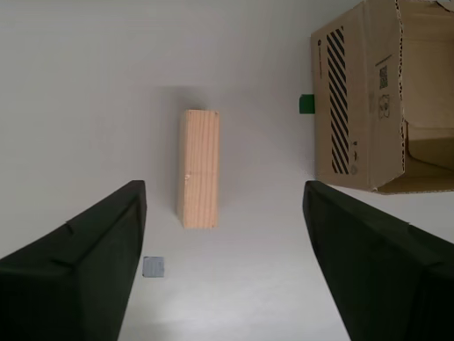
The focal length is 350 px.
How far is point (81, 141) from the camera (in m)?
0.407
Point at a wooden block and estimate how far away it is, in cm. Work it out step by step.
Location: (198, 163)
Opposite edges: (197, 228), (200, 110)
Apparent span = sqrt((200 - 197)^2 + (228 - 110)^2) = 118 px
Physical span ≈ 12.3 cm
Depth = focal length * physical span / apparent span = 350 * 12.3 / 118 = 36.5 cm
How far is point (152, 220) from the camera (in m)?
0.415
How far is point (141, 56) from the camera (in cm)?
42.0
